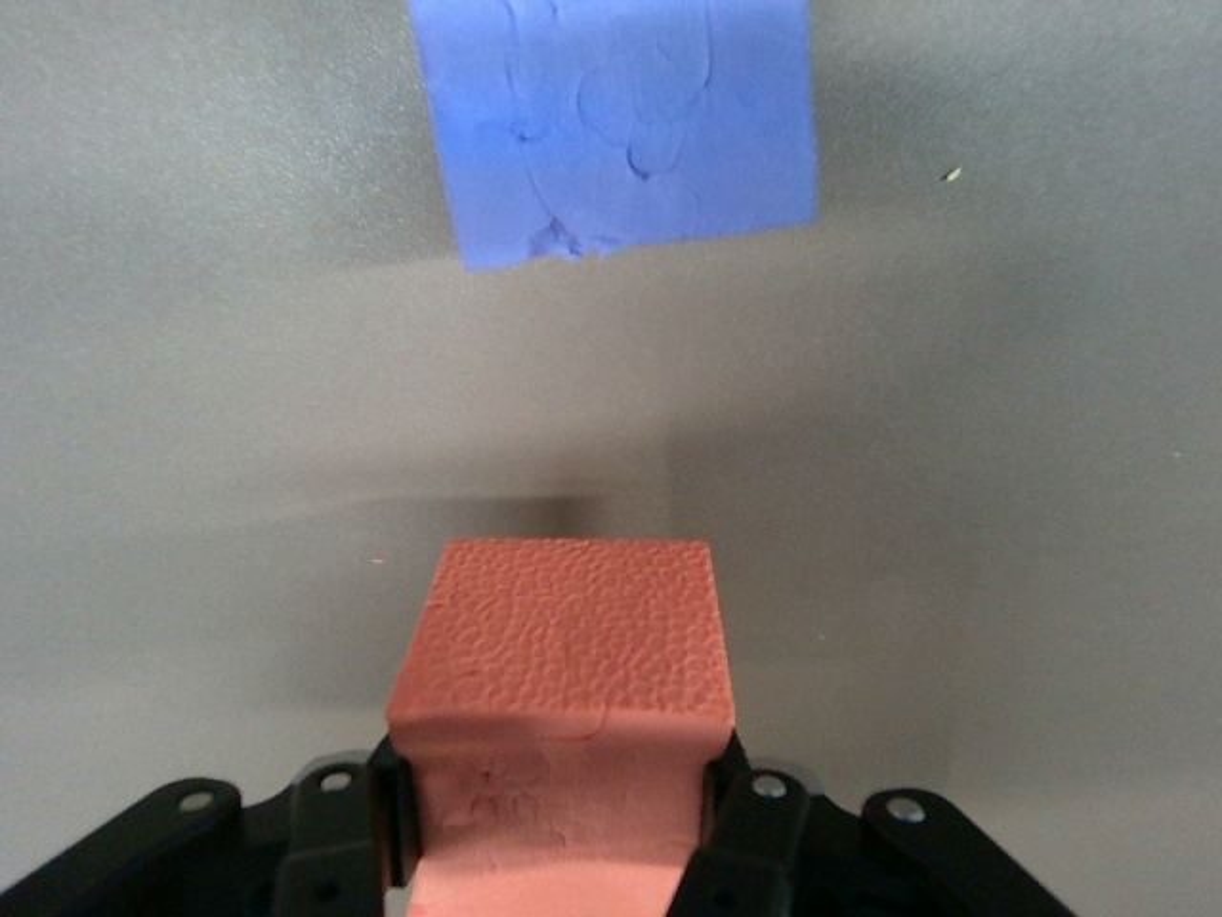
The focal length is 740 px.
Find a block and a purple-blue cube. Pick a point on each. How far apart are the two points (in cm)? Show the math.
Block: pixel (558, 736), depth ≈ 12.0 cm
Purple-blue cube: pixel (615, 119), depth ≈ 11.7 cm
Gap in the image plane ≈ 10.0 cm
Depth gap = 12.0 - 11.7 = 0.3 cm
Straight-line distance = √(gap in the image plane² + depth gap²) = √(10.0² + 0.3²) = 10.0 cm
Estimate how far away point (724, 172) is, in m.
0.121
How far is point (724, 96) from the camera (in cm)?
11.7
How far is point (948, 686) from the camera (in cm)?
24.3
